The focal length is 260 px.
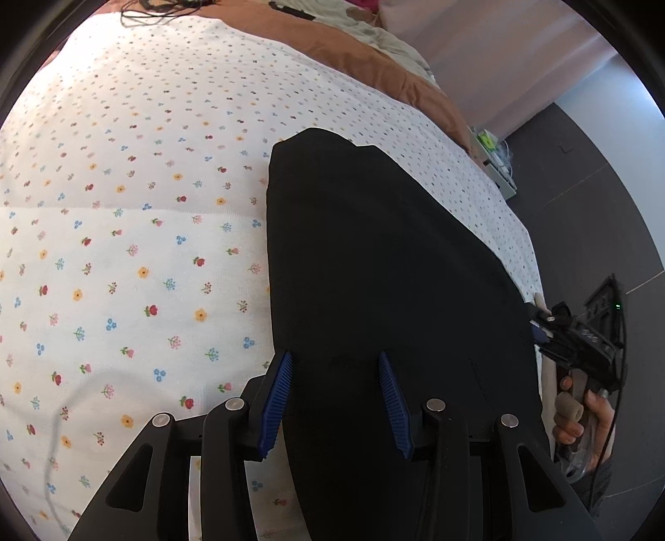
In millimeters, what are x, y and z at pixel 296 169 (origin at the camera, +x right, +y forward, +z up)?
(-26, 162, 83)

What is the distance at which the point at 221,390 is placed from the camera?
11.9cm

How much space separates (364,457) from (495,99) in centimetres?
176.3

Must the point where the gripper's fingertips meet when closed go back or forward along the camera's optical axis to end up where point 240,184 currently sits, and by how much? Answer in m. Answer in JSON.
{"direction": "forward", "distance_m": 0.048}

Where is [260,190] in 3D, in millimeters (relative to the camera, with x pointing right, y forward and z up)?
(-58, 186, 78)

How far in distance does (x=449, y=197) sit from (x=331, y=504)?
17.73 inches

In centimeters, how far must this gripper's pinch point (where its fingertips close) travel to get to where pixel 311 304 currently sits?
2.9

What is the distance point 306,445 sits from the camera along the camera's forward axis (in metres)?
0.11

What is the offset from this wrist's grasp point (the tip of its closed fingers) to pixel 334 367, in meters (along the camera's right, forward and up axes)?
(0.001, -0.009, -0.003)

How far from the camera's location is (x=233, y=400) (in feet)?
0.25

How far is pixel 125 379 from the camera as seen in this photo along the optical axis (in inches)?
3.60

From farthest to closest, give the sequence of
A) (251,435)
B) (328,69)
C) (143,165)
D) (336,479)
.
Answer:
(328,69)
(143,165)
(336,479)
(251,435)

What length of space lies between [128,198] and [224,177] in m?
0.08

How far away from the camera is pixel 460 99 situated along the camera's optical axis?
1039 mm

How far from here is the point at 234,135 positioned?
0.645 feet

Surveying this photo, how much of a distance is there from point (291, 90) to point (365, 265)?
312mm

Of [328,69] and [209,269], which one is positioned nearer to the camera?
[209,269]

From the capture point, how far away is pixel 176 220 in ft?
0.46

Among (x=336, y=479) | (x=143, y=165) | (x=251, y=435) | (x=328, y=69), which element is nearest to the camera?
(x=251, y=435)

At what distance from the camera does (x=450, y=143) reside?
0.54 meters

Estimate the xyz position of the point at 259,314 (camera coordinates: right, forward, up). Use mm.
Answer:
(-44, 148, -15)

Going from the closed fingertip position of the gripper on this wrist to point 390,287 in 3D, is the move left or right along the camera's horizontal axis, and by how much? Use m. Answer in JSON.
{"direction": "right", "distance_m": 0.036}

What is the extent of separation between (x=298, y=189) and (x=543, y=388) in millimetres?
534

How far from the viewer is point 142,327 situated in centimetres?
10.7

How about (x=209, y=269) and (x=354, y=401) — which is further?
(x=209, y=269)

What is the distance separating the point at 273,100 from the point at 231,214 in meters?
0.21

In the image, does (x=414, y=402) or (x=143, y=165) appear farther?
(x=143, y=165)
